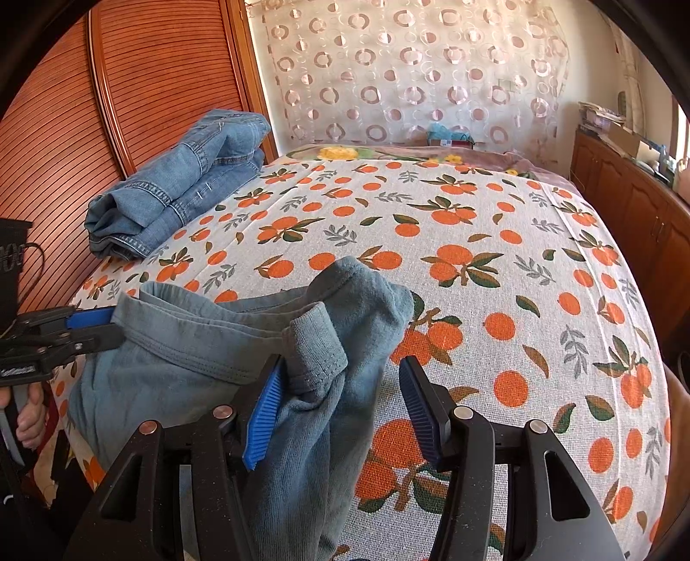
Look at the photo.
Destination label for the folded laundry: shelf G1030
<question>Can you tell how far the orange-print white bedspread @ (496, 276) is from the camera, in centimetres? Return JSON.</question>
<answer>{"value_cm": 18.5}</answer>
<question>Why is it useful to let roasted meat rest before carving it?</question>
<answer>Resting helps the meat keep more of its juices when it is cut.</answer>
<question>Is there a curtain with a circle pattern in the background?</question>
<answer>Yes, a pale curtain with rows of circles hangs at the back.</answer>
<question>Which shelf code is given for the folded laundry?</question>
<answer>G1030</answer>
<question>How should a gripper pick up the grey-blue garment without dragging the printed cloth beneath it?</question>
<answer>Pinch a raised fold of the garment and lift it straight up, keeping the jaws clear of the cloth below.</answer>
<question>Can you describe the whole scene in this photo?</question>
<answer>Robotic grippers are working with a grey-blue garment on a surface covered by a white cloth printed with oranges and leaves. A folded pair of blue jeans lies at the far left edge, in front of slatted reddish-brown wooden doors. A patterned curtain hangs at the back, and wooden cabinets with items on top run along the right.</answer>
